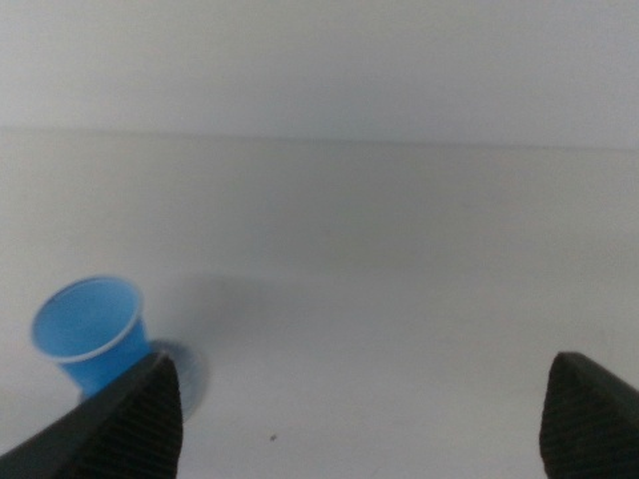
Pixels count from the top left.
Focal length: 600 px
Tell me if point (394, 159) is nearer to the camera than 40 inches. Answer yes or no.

yes

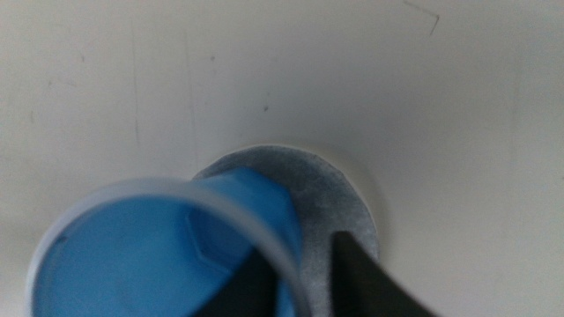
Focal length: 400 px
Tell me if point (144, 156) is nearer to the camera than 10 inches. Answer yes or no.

yes

